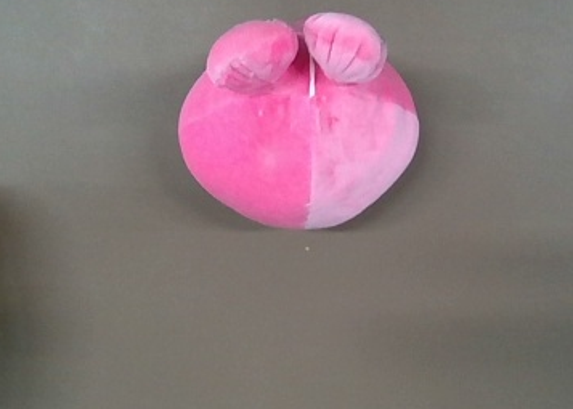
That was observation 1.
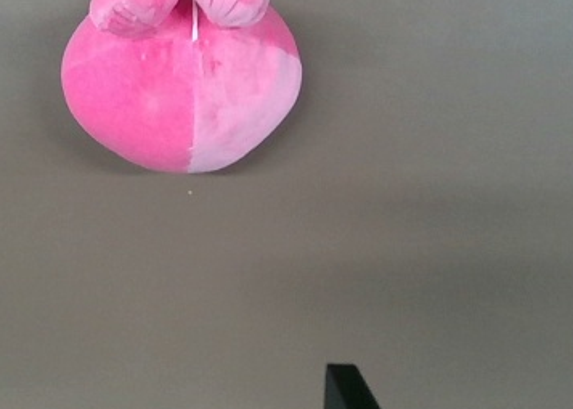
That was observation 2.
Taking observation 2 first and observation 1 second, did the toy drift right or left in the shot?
right
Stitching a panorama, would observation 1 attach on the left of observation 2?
yes
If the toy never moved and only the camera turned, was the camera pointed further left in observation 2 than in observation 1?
no
